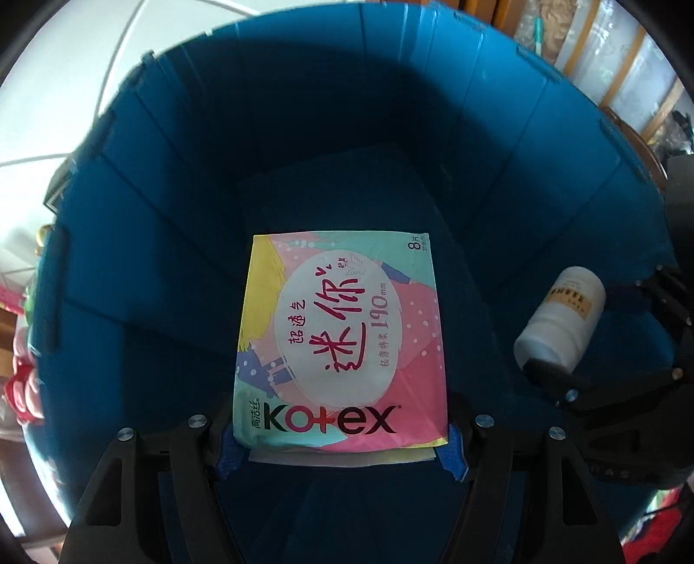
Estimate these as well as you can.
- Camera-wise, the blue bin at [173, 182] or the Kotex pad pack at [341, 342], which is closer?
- the Kotex pad pack
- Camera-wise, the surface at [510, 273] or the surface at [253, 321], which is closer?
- the surface at [253, 321]
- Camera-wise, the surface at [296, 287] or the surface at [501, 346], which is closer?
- the surface at [296, 287]
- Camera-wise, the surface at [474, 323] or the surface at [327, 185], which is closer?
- the surface at [474, 323]
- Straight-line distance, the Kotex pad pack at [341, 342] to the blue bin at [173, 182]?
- 26.6 cm
